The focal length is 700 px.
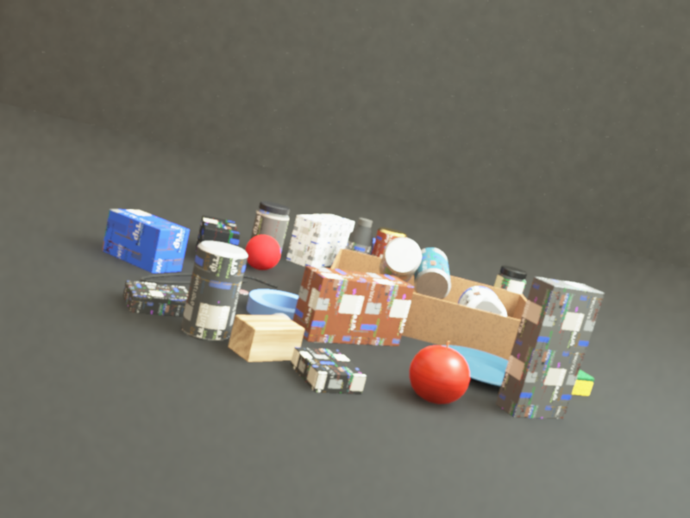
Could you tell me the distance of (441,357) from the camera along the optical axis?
881mm

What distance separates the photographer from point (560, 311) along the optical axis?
0.909m

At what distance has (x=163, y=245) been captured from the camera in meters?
1.181

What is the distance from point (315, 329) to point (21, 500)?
55.6 centimetres

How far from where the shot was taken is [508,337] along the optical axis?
1174 millimetres

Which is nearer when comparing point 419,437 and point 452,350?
point 419,437

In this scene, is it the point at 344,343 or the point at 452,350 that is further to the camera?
the point at 344,343

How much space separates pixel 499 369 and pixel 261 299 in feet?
1.286

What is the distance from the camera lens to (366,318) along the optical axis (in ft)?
3.502

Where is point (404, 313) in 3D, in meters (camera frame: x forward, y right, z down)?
(1.102, 0.093, 0.086)

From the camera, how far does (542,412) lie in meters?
0.947

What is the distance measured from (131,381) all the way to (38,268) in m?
0.397

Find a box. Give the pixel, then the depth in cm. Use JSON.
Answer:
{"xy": [328, 370], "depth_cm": 85.1}

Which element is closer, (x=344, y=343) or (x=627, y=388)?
(x=344, y=343)

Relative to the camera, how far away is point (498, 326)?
1172mm

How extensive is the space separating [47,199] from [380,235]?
742 millimetres

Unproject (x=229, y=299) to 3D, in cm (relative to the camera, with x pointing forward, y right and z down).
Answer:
(91.9, -15.1, 5.3)

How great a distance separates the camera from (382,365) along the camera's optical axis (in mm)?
1003

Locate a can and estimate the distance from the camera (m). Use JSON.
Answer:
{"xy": [214, 291], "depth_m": 0.906}
